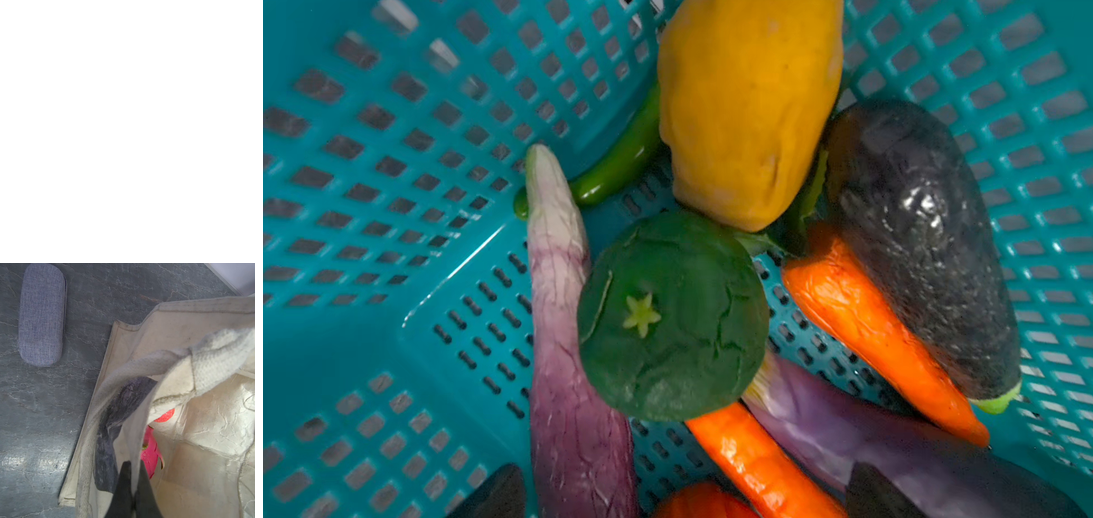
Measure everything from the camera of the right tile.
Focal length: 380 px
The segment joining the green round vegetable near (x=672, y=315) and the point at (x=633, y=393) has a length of 2.6cm.
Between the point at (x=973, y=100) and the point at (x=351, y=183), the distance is 17.9cm.
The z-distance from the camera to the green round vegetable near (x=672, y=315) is 10.8cm.
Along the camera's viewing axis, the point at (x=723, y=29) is 10.1cm out.
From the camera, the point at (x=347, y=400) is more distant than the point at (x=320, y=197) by 3.7cm.
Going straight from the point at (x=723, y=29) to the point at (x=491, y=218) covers 11.6cm.
